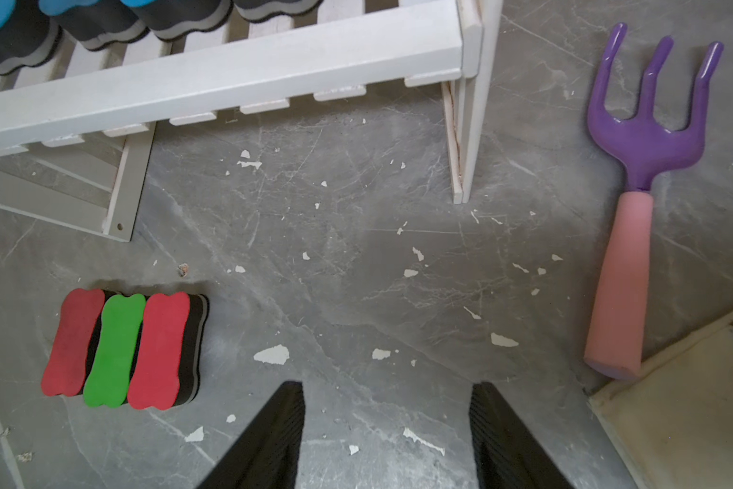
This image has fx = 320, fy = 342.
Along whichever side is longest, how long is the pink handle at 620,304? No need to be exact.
I'd say 10cm.
